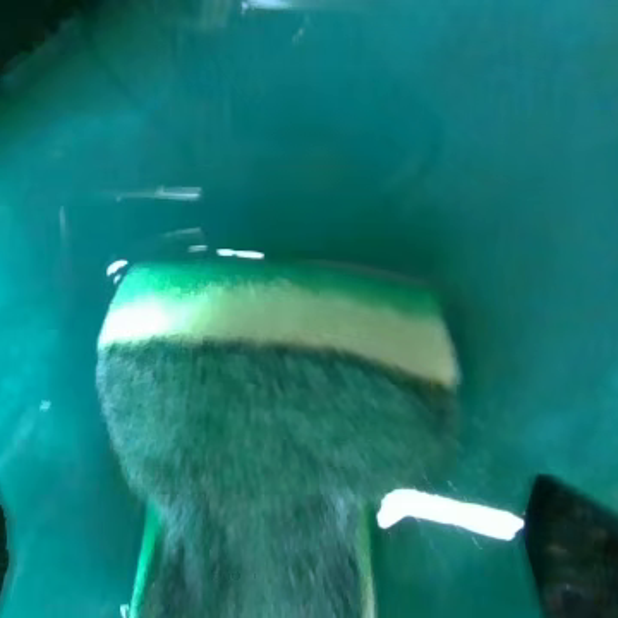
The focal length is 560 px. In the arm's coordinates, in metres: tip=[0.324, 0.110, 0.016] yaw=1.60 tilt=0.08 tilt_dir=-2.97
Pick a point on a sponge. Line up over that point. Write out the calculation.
Sponge: at (277, 369)
Going straight down, the gripper lands at: (259, 508)
Error right in the picture ≈ 0.003 m
Error up in the picture ≈ 0.029 m
Picture right, in the arm's axes = (cos(yaw), sin(yaw)) = (cos(1.60), sin(1.60)) = (-0.029, 1.000)
Picture up, in the arm's axes = (-sin(yaw), cos(yaw)) = (-1.000, -0.029)
Move = error right × picture right + error up × picture up = 0.003 × (-0.029, 1.000) + 0.029 × (-1.000, -0.029) = (-0.029, 0.002) m
New position = tip + move = (0.324, 0.110) + (-0.029, 0.002) = (0.295, 0.112) m
Length of the move = √((-0.029)² + 0.002²) = 0.029 m
Lined up before the move (within 0.02 m)? 0.029 ≥ 0.02, so no
